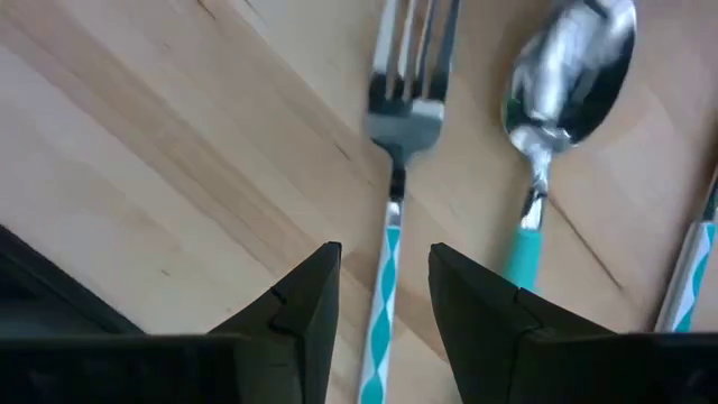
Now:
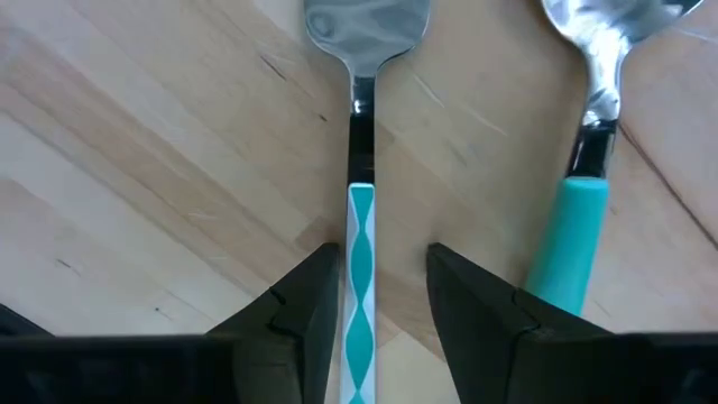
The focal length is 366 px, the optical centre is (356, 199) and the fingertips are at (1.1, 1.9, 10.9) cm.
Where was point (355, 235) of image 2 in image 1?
[386, 259]
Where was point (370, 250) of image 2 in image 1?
[394, 269]
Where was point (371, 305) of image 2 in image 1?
[392, 308]
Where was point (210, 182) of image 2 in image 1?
[285, 218]
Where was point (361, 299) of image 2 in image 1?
[386, 303]
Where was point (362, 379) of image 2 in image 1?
[380, 361]
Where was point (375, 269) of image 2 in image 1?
[396, 283]
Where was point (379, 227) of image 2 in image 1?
[402, 255]
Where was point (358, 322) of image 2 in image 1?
[382, 319]
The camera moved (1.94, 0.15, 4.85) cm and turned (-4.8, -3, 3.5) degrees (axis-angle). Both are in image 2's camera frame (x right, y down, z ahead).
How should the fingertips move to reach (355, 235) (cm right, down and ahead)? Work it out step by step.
Same point in image 1: (386, 259)
Lens distortion: small
With the camera's turn undone = (386, 259) rotated by (4.8, 3, -3.5) degrees = (408, 226)
Disparity in x = 408 − 355 = 53 px
Pixels from centre = 408 − 356 = 52 px
Depth = (focal length × move right − pixels from centre × move ahead) / disparity = (366 × 1.94 − 52 × 4.85) / 53 = (710.04 − 252.2) / 53 = 457.84 / 53 = 8.6 cm
Right of the camera = (x − centre x) × depth / focal length = (355 − 356) × 8.6 / 366 = 0.0 cm
Down from the camera = (y − centre y) × depth / focal length = (235 − 199) × 8.6 / 366 = 0.8 cm
From the fingertips = (right, down, depth) − fingertips = (0.0, 0.8, 8.6) − (1.1, 1.9, 10.9) = (-1.1, -1.1, -2.3) cm
Is that point where the fingertips would close? maybe
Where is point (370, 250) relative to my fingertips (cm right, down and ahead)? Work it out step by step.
Same point in image 1: (394, 269)
Lens distortion: small
With the camera's turn undone = (394, 269) rotated by (4.8, 3, -3.5) degrees = (416, 235)
Disparity in x = 416 − 370 = 46 px
Pixels from centre = 416 − 356 = 60 px
Depth = (focal length × move right − pixels from centre × move ahead) / disparity = (366 × 1.94 − 60 × 4.85) / 46 = (710.04 − 291) / 46 = 419.04 / 46 = 9.1 cm
Right of the camera = (x − centre x) × depth / focal length = (370 − 356) × 9.1 / 366 = 0.3 cm
Down from the camera = (y − centre y) × depth / focal length = (250 − 199) × 9.1 / 366 = 1.3 cm
From the fingertips = (right, down, depth) − fingertips = (0.3, 1.3, 9.1) − (1.1, 1.9, 10.9) = (-0.8, -0.6, -1.8) cm
Is that point where the fingertips would close? maybe
